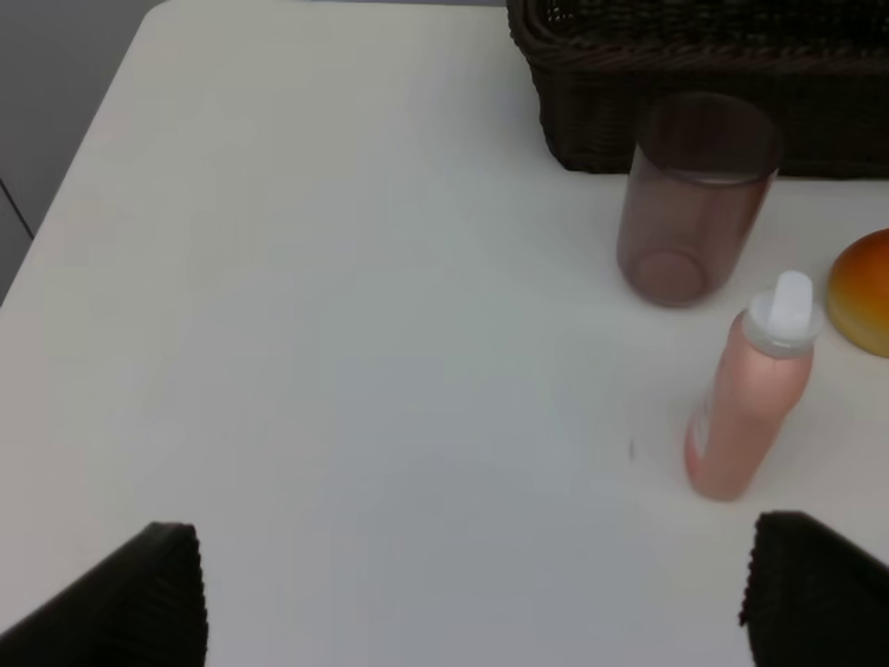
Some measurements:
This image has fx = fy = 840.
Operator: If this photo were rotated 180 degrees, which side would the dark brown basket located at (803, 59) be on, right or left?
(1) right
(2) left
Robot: 2
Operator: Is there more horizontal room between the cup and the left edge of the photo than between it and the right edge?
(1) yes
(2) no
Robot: 1
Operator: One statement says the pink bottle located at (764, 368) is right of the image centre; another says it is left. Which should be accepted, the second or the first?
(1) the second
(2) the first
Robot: 2
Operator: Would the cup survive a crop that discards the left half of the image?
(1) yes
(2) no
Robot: 1
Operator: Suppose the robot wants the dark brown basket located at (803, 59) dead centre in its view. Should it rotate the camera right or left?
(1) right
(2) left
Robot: 1
